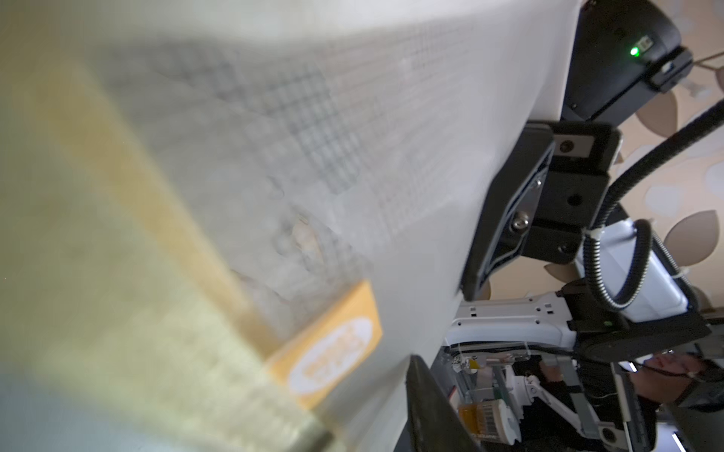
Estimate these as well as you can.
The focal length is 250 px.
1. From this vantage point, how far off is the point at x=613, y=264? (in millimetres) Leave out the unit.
240
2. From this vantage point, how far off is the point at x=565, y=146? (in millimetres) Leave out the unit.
142
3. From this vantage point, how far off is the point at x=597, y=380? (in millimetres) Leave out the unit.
346
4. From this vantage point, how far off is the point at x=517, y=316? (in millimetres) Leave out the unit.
383
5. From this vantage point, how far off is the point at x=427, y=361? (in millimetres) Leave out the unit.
113
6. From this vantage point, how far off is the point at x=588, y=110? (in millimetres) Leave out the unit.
173
